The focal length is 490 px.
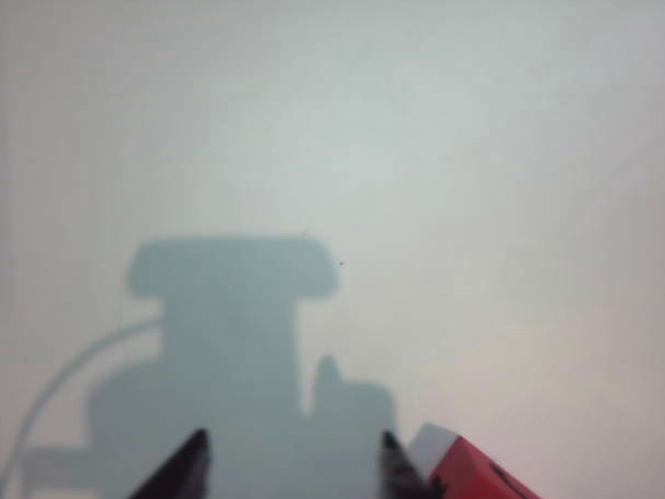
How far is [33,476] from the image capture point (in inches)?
8.28

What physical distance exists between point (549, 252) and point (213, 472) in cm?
15.9

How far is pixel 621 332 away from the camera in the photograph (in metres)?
0.184

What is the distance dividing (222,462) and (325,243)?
0.097 meters

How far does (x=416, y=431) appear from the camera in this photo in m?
0.190

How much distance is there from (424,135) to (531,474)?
138mm

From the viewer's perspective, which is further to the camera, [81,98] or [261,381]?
[81,98]

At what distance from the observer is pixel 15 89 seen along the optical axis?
0.240 m

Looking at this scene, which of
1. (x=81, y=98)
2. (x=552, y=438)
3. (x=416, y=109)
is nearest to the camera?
(x=552, y=438)

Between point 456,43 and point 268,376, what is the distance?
160mm

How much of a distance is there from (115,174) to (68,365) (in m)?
0.085

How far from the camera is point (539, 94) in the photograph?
0.201 metres

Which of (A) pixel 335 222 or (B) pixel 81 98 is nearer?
(A) pixel 335 222

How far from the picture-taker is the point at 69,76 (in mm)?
237

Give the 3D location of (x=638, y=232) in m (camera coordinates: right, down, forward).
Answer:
(0.117, -0.006, 0.188)

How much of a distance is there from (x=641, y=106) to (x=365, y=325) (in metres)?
0.139

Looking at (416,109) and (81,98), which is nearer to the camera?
(416,109)

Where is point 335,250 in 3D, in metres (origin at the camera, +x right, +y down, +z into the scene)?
(0.001, 0.000, 0.205)

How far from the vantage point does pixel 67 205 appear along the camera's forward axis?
0.743 ft

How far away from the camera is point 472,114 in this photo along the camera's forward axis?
0.204 meters

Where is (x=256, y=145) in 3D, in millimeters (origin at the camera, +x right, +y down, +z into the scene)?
(-33, -45, 217)

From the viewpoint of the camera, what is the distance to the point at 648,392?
18.0cm

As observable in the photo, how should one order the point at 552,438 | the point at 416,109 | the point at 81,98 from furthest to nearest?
the point at 81,98
the point at 416,109
the point at 552,438
